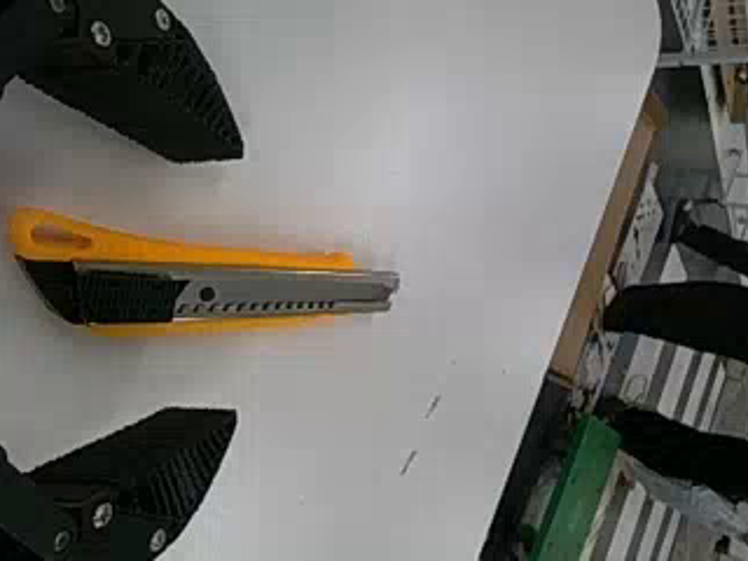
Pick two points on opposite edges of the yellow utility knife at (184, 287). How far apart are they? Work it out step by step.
True span ≈ 12.5 cm
Edges: (21, 264), (359, 312)
Apparent span = √((359 − 21)² + (312 − 264)²) = 341 px
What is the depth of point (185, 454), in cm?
14.0
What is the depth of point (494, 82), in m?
0.30
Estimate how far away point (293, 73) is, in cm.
20.2
